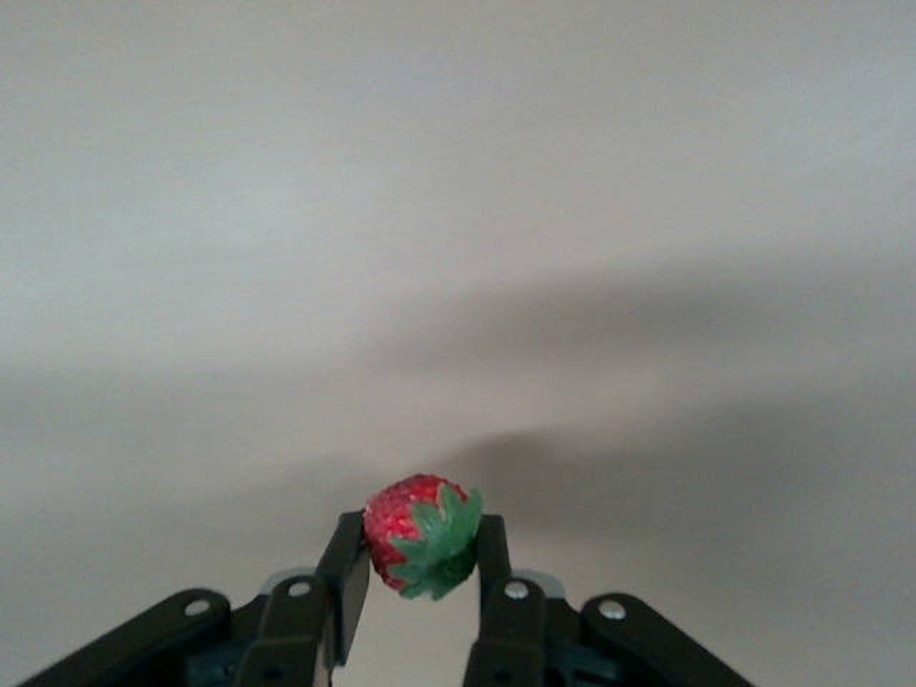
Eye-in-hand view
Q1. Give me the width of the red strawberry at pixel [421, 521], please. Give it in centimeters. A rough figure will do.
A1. 3

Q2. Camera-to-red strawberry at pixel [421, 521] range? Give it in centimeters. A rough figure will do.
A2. 14

